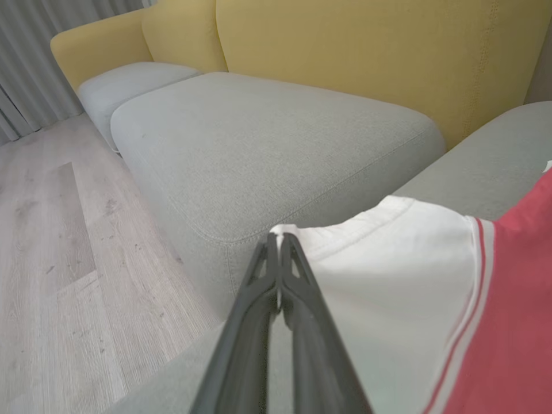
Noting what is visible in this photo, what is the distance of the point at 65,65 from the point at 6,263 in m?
1.627

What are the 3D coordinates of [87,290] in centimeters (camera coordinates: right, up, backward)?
(-58.8, -25.9, -85.4)

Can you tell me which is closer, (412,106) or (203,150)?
(203,150)

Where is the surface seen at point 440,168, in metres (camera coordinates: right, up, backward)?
(0.240, 0.057, -0.409)

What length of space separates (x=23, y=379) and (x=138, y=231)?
0.533 meters

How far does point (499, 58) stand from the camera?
549mm

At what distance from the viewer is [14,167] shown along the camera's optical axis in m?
1.929

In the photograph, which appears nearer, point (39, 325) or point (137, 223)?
point (39, 325)

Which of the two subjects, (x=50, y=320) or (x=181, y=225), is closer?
(x=181, y=225)

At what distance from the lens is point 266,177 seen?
477 millimetres

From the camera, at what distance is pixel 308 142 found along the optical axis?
537 mm

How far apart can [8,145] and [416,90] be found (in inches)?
126.26

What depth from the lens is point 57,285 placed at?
2.930ft

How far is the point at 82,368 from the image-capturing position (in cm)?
64.7

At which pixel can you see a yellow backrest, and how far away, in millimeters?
(370, 46), 702 millimeters

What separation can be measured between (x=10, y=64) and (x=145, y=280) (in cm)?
280.3

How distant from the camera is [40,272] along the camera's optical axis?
0.961 m

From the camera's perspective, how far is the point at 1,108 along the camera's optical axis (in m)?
2.406
